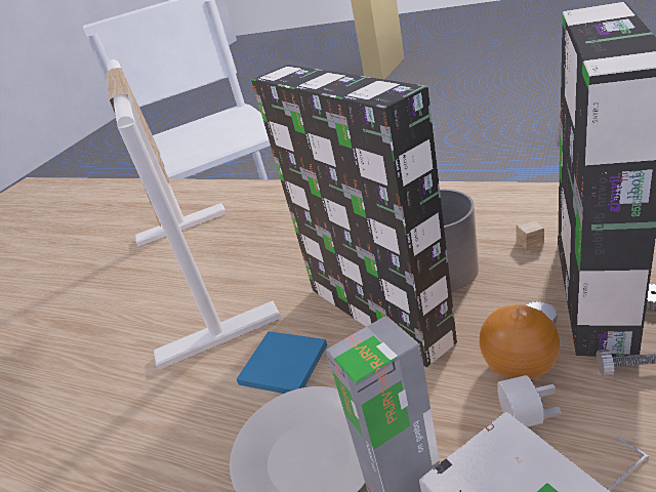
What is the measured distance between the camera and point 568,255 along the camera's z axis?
0.575 metres

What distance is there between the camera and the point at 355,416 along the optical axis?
370mm

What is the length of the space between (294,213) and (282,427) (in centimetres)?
24.5

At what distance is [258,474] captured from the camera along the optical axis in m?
0.499

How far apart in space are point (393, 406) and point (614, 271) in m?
0.255

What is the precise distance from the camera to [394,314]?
57.2cm

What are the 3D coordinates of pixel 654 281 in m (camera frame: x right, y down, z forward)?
(0.364, 0.039, 0.606)

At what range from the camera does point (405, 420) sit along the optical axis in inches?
14.61

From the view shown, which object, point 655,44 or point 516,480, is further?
point 655,44

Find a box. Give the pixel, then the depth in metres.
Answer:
[364,196], 0.504 metres

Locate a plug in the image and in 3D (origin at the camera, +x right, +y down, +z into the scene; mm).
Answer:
(526,400), at (172, 134, 472)

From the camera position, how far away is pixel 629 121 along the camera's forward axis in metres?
0.402

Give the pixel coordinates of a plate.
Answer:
(296,446)

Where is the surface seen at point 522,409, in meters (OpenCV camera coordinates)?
(0.168, 0.141, 0.470)

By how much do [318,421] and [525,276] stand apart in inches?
12.16

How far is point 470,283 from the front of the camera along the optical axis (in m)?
0.670

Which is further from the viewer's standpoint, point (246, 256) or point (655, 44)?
point (246, 256)

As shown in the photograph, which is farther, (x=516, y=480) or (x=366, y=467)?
(x=366, y=467)

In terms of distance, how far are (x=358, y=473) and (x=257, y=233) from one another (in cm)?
48.8

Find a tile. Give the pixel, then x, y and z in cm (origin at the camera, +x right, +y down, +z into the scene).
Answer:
(282, 362), at (-5.1, 13.1, 61.2)

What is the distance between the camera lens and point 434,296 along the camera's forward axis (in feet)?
1.765
